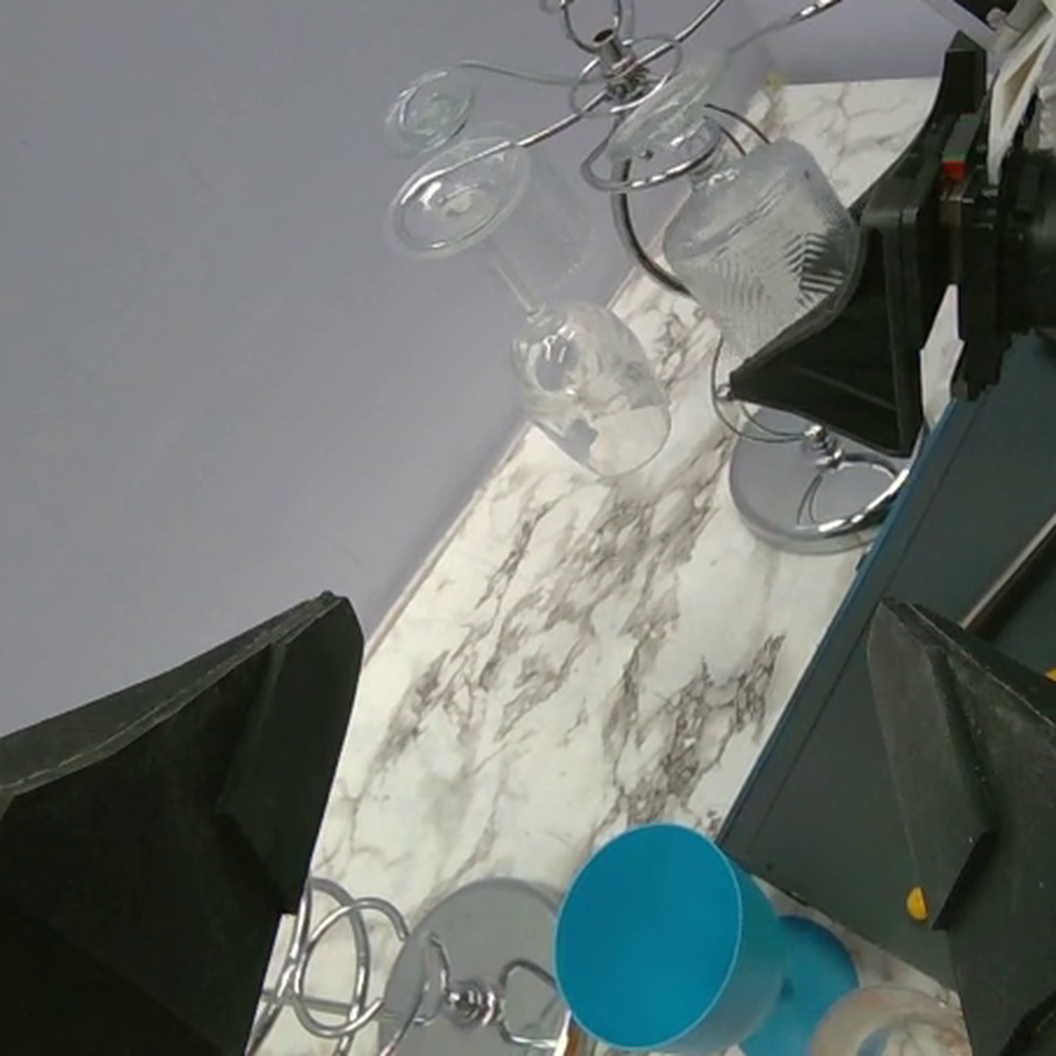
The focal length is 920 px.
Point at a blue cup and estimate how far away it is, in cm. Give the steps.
Location: (670, 945)
Edges: (559, 931), (786, 948)
Size in pixels = sqrt((786 - 559)**2 + (948 - 931)**2) = 228 px
Actual size ~ 9.5 cm
Distance = focal length * actual size / size in pixels = 920 * 9.5 / 228 = 38.3 cm
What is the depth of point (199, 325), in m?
0.615
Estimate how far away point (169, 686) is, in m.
0.102
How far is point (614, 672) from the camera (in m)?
0.639
